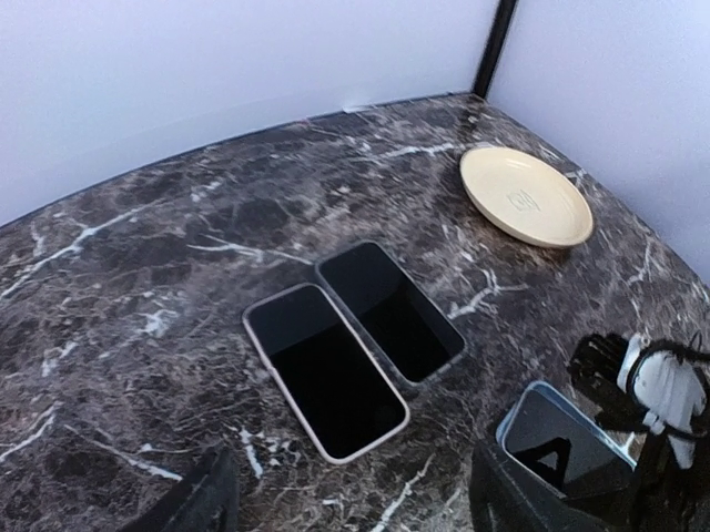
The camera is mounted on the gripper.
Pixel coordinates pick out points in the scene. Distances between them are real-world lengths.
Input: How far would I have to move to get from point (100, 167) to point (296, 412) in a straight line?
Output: Estimated: 16.4 inches.
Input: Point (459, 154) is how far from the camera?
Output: It's about 21.4 inches away.
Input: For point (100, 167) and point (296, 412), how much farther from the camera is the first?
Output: 6.5 inches farther.
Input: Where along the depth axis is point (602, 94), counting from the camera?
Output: Around 21.9 inches.
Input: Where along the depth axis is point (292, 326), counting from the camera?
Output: Around 12.2 inches.
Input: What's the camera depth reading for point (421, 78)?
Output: Approximately 26.2 inches.
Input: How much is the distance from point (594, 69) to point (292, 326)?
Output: 27.9 inches
